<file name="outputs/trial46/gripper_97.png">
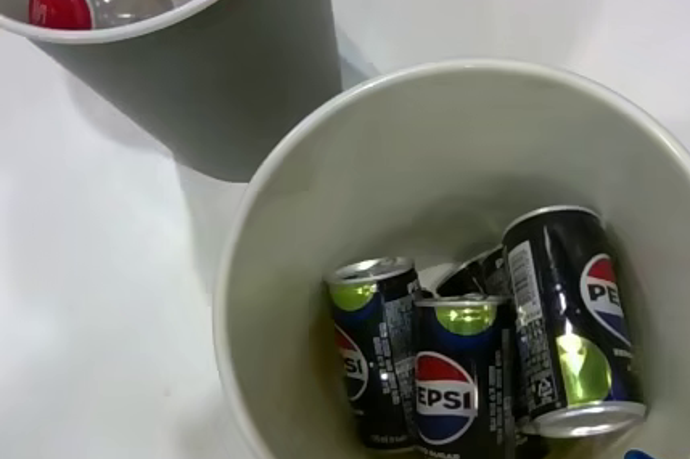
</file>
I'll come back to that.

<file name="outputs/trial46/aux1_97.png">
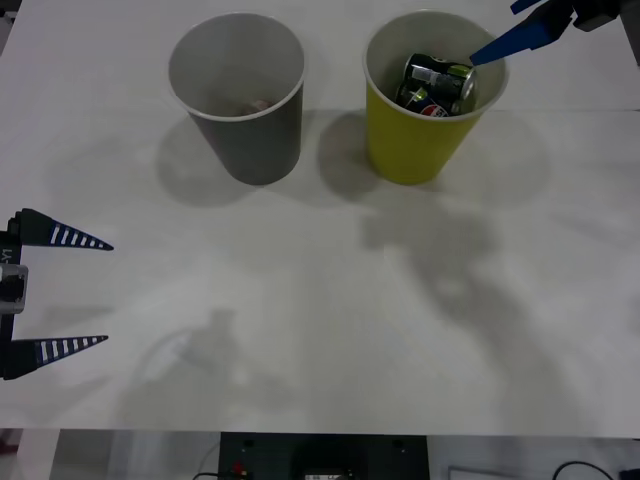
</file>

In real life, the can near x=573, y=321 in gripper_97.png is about 11.3 centimeters long.
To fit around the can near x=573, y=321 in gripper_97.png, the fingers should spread 5.0 centimeters.
